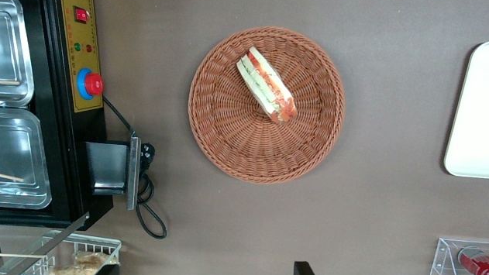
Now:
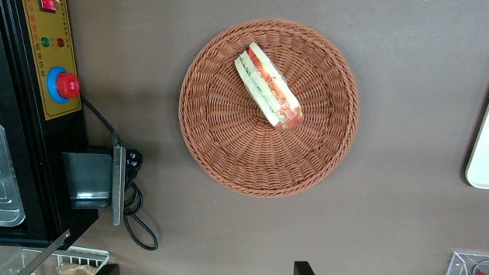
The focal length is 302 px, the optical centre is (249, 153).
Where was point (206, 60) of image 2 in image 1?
[212, 61]
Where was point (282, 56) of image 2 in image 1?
[277, 59]
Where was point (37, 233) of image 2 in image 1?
[61, 214]
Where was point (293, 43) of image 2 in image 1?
[286, 47]
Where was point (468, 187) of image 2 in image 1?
[448, 176]
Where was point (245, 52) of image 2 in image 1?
[245, 55]
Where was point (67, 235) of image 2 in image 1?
[87, 216]
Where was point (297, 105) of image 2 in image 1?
[289, 96]
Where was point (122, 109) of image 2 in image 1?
[138, 107]
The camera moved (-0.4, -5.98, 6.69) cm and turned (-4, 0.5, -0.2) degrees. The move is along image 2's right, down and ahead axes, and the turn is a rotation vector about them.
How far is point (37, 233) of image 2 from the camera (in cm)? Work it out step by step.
In image 1: (61, 214)
Lens distortion: small
With the camera's turn undone = (61, 214) rotated by (4, -0.5, 0.2) degrees = (59, 192)
Parallax in y = 192 − 233 = -41 px
Pixels from centre = 192 − 153 = 39 px
Depth = (focal length × move down − pixels from centre × move ahead) / parallax = (302 × (-5.98) − 39 × 6.69) / (-41) = (-1805.96 − 260.91) / (-41) = -2066.87 / (-41) = 50.4 cm
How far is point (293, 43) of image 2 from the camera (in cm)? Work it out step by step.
In image 1: (286, 47)
Lens distortion: small
With the camera's turn undone = (286, 47) rotated by (4, -0.5, 0.2) degrees = (285, 23)
Parallax in y = 23 − 43 = -20 px
Pixels from centre = 23 − 153 = -130 px
Depth = (focal length × move down − pixels from centre × move ahead) / parallax = (302 × (-5.98) − (-130) × 6.69) / (-20) = (-1805.96 − (-869.7)) / (-20) = -936.26 / (-20) = 46.8 cm
